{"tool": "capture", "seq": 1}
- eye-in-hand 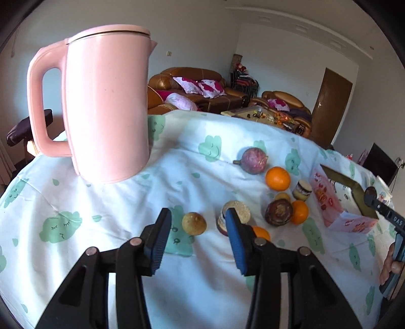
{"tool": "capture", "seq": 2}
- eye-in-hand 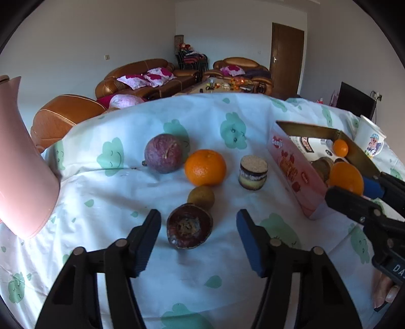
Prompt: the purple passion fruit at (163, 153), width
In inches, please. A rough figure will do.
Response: 2 in

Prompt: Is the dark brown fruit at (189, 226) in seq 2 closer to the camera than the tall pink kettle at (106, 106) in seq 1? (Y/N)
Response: Y

